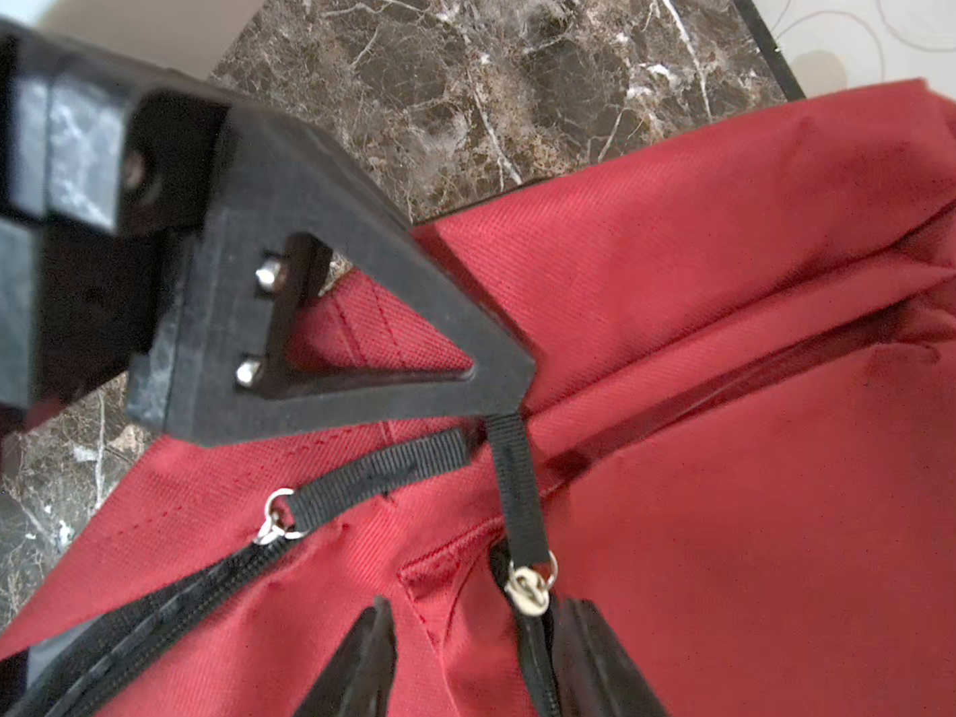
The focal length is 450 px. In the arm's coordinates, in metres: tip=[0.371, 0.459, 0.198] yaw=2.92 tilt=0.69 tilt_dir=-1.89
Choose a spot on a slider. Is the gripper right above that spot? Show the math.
Slider: pixel (528, 592)
Going straight down, the gripper lands at: (466, 584)
Error right in the picture ~ 0.015 m
Error up in the picture ~ 0.002 m
Picture right, in the arm's axes = (cos(yaw), sin(yaw)) = (cos(2.92), sin(2.92)) = (-0.976, 0.220)
Picture up, in the arm's axes = (-sin(yaw), cos(yaw)) = (-0.220, -0.976)
Move = error right * picture right + error up * picture up = 0.015 * (-0.976, 0.220) + 0.002 * (-0.220, -0.976) = (-0.015, 0.001) m
Target = tip + move = (0.371, 0.459) + (-0.015, 0.001) = (0.356, 0.460) m
Distance to move = sqrt((-0.015)**2 + 0.001**2) = 0.015 m
Lined up (within 0.02 m)? 0.015 < 0.02, so yes
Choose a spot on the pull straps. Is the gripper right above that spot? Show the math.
Pull straps: pixel (516, 490)
Going straight down, the gripper lands at: (466, 584)
Error right in the picture ~ 0.011 m
Error up in the picture ~ 0.026 m
Picture right, in the arm's axes = (cos(yaw), sin(yaw)) = (cos(2.92), sin(2.92)) = (-0.976, 0.220)
Picture up, in the arm's axes = (-sin(yaw), cos(yaw)) = (-0.220, -0.976)
Move = error right * picture right + error up * picture up = 0.011 * (-0.976, 0.220) + 0.026 * (-0.220, -0.976) = (-0.016, -0.023) m
Target = tip + move = (0.371, 0.459) + (-0.016, -0.023) = (0.355, 0.436) m
Distance to move = sqrt((-0.016)**2 + (-0.023)**2) = 0.028 m
Lined up (within 0.02 m)? 0.028 >= 0.02, so no
